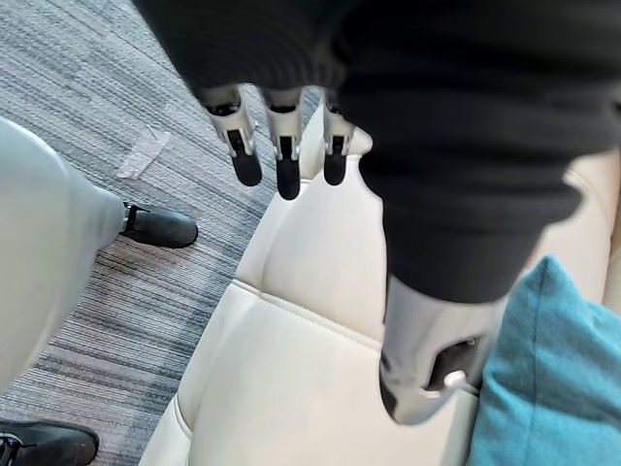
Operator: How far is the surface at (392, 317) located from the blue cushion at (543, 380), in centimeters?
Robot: 33 cm
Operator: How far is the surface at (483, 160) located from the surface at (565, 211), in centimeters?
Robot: 2 cm
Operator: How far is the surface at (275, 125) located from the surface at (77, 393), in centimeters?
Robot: 62 cm
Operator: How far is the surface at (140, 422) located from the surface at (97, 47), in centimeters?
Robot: 70 cm
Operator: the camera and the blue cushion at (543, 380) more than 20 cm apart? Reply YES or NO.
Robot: YES
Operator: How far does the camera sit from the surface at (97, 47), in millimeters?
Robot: 540 mm
